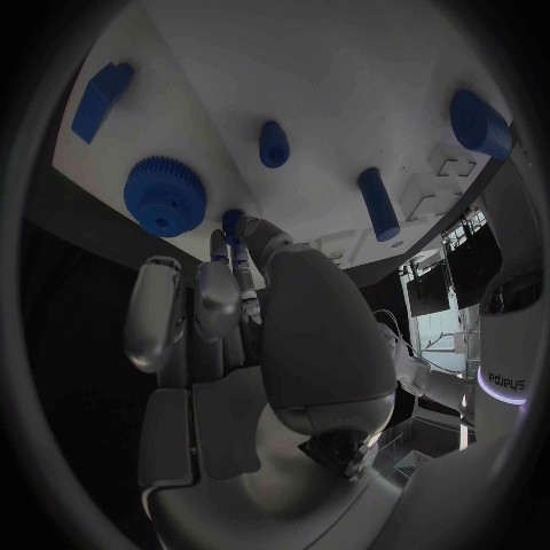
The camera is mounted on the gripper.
How far into the scene is pixel <206, 127>, counting from the camera? Roughly 6.3 cm from the viewpoint.
How far into the scene is pixel <392, 258>, counting from the camera? Roughly 31.3 cm from the viewpoint.
How far into the scene is pixel <312, 183>, counting from the camera? Roughly 9.3 cm from the viewpoint.
How far into the scene is pixel <345, 189>, counting from the camera? Roughly 9.8 cm from the viewpoint.
How far into the scene is pixel <407, 244>, counting from the camera? Roughly 23.4 cm from the viewpoint.
